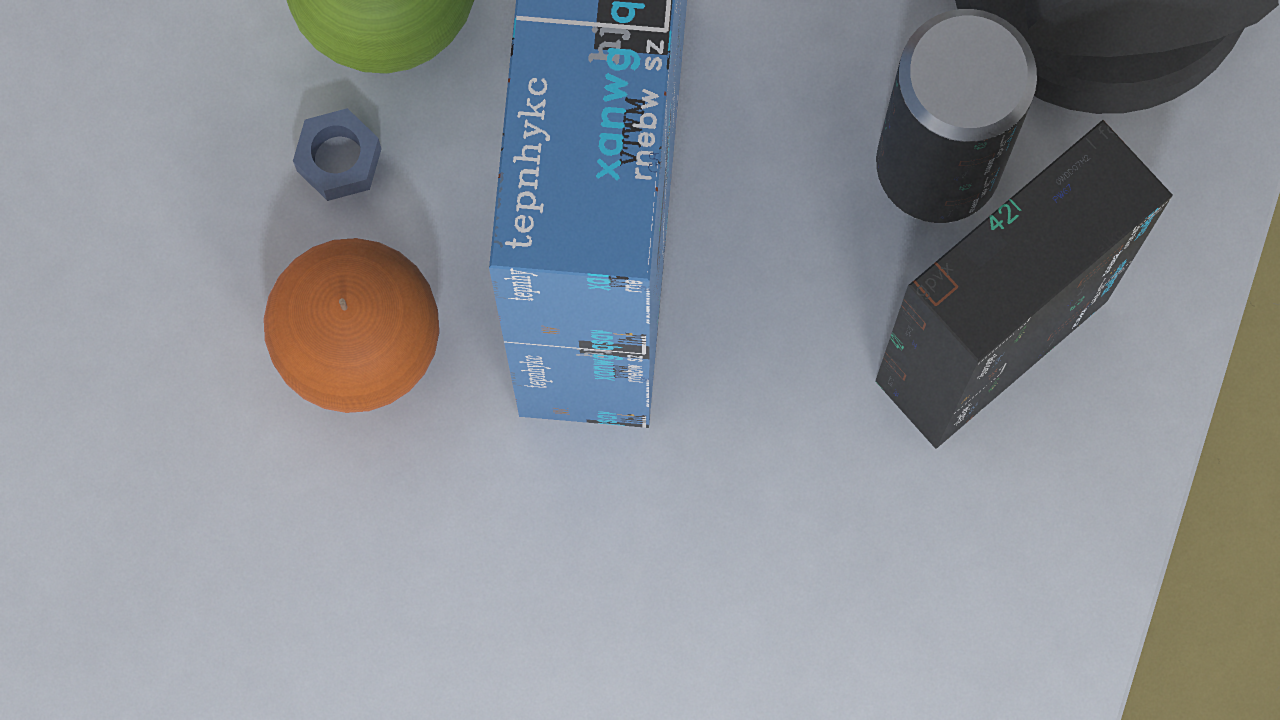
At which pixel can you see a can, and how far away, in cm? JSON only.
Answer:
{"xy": [954, 114], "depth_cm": 123.5}

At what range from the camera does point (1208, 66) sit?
134.7 centimetres

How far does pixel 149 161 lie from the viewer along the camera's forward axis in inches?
53.96

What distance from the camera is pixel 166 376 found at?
1.35 metres

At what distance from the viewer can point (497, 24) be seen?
4.537 feet

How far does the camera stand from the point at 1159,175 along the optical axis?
1.37m

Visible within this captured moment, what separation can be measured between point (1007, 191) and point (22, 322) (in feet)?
1.37

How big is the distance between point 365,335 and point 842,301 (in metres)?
0.21

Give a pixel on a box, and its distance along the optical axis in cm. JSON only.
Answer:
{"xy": [1019, 283], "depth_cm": 117.9}

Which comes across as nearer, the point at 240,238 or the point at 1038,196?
the point at 1038,196

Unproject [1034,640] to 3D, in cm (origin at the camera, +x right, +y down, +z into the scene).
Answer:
(16.2, 11.5, 132.8)

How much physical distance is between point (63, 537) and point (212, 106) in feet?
0.64

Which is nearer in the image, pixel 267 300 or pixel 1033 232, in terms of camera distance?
pixel 1033 232

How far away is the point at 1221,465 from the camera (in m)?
2.10

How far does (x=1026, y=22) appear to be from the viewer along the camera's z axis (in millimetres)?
1346

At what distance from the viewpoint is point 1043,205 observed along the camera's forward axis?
1185mm

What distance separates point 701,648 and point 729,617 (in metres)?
0.02

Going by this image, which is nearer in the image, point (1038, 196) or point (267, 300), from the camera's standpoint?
point (1038, 196)

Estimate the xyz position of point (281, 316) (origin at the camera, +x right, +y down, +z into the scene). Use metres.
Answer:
(-0.144, -0.017, 1.299)
